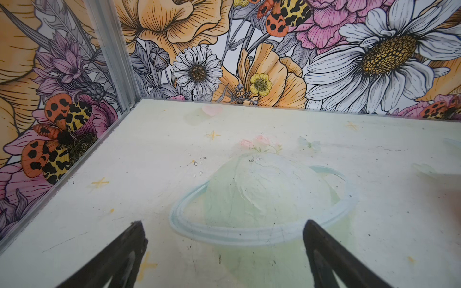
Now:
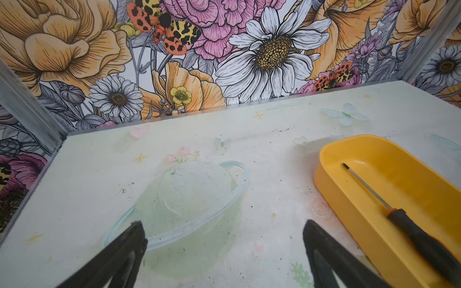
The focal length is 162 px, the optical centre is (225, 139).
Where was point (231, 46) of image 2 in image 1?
[339, 37]
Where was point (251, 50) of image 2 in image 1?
[362, 46]
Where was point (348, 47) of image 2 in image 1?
out of view
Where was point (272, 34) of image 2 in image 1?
[396, 31]
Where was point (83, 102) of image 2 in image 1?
[165, 69]
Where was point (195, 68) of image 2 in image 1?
[288, 55]
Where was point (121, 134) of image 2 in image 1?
[193, 109]
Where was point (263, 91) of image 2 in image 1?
[355, 101]
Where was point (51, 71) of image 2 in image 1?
[150, 29]
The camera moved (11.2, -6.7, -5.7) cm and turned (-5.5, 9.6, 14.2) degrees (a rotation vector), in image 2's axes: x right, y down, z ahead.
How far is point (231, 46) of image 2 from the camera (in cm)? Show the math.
Match in image 1: (339, 37)
Lens distortion: small, but non-square pixels can throw off triangulation
Estimated depth ≈ 42.2 cm
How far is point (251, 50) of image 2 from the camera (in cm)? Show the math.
Match in image 1: (362, 46)
Lens distortion: small, but non-square pixels can throw off triangulation
Estimated depth ≈ 43.9 cm
